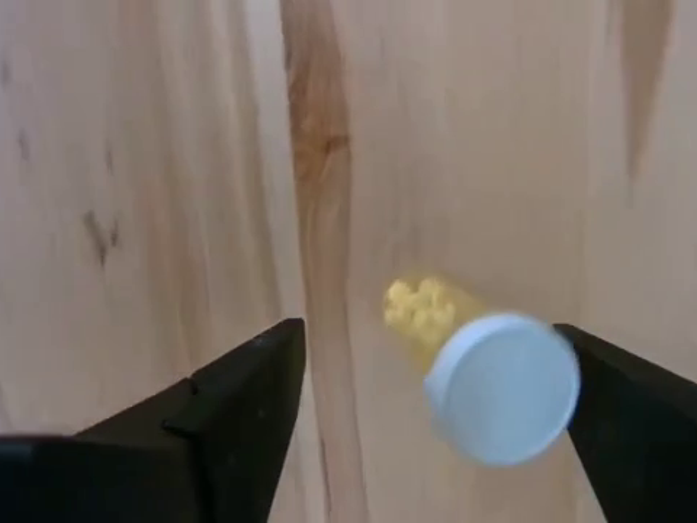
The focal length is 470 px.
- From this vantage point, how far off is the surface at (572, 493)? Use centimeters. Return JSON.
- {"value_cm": 18.6}
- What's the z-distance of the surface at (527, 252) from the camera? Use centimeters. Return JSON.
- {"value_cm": 16.4}
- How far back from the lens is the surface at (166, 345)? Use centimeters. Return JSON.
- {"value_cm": 15.1}
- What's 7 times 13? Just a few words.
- It's 91
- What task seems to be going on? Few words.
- Picking up or placing a small container
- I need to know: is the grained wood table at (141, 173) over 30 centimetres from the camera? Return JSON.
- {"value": false}
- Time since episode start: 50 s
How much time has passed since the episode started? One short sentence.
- 50 seconds have passed since the episode started.
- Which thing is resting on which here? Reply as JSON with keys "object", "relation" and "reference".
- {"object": "small capped container", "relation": "on", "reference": "wood surface"}
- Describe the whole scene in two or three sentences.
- A small container with a pale, round cap and a yellowish body sits on a light wood surface with visible grain and a few darker streaks. Two black gripper fingers come in from the lower left and right, with the container close to the right one. The image is a bit blurry.
